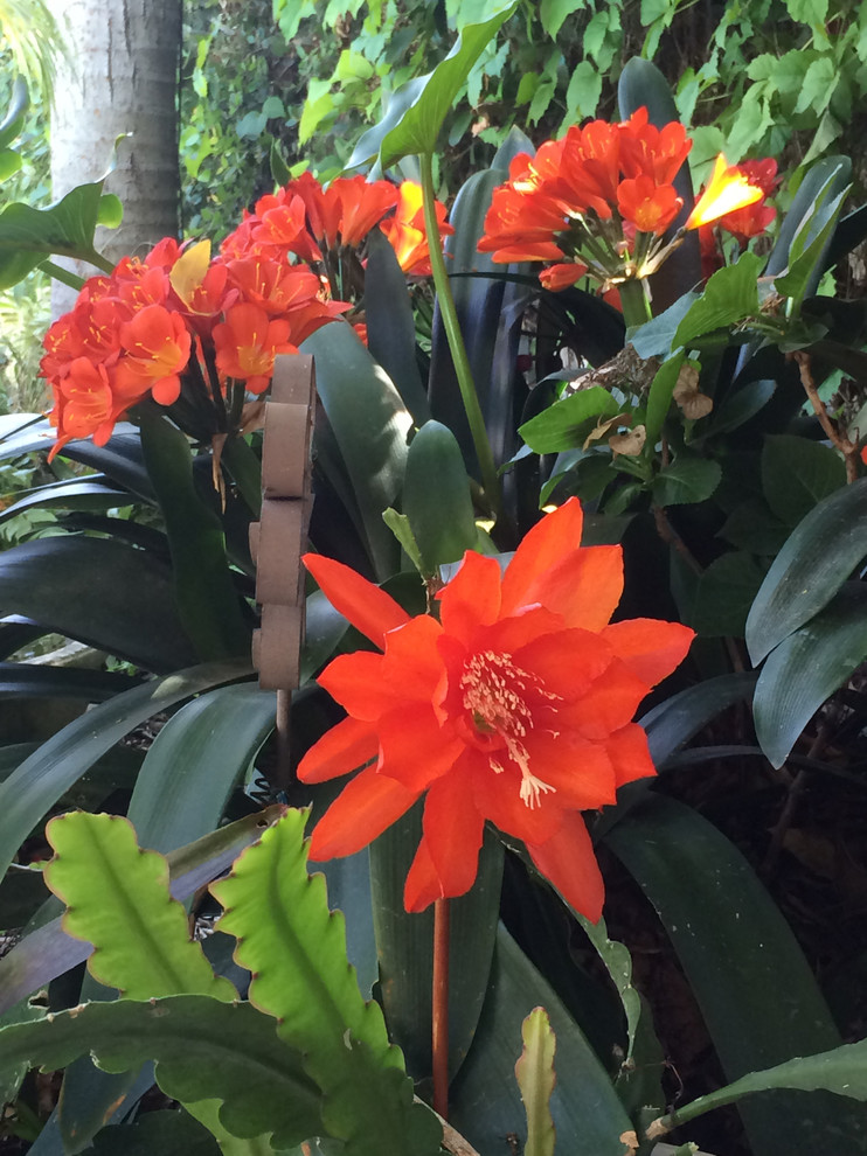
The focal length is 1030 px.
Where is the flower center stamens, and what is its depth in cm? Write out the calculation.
Location: (506, 712)
Edges: (485, 650), (536, 806)
Span in pixels = √((536 - 485)² + (806 - 650)²) = 164 px
Physical span ≈ 6.1 cm
Distance from the camera = focal length · physical span / span in pixels = 1030 · 6.1 / 164 = 38.3 cm
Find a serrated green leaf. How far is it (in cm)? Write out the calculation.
Location: (126, 910)
Edges: (59, 816), (185, 994)
Span in pixels = √((185 - 59)² + (994 - 816)²) = 218 px
Physical span ≈ 7.9 cm
Distance from the camera = focal length · physical span / span in pixels = 1030 · 7.9 / 218 = 37.3 cm
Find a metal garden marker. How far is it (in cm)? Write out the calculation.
Location: (285, 536)
Edges: (275, 785), (292, 354)
Span in pixels = √((292 - 275)² + (785 - 354)²) = 431 px
Physical span ≈ 19.1 cm
Distance from the camera = focal length · physical span / span in pixels = 1030 · 19.1 / 431 = 45.6 cm
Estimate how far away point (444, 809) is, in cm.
38.1
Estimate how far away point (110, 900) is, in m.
0.373
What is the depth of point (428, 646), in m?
0.371
